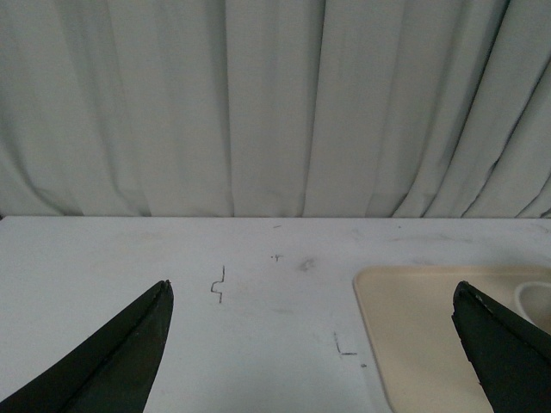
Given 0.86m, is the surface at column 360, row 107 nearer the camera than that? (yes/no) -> yes
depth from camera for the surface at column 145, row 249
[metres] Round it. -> approx. 0.52m
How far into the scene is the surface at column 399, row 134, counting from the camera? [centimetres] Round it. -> approx. 50cm
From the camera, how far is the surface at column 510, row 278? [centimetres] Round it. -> approx. 49cm
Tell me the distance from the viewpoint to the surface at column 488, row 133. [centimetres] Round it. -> approx. 50cm
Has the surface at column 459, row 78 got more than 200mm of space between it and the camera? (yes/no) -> yes
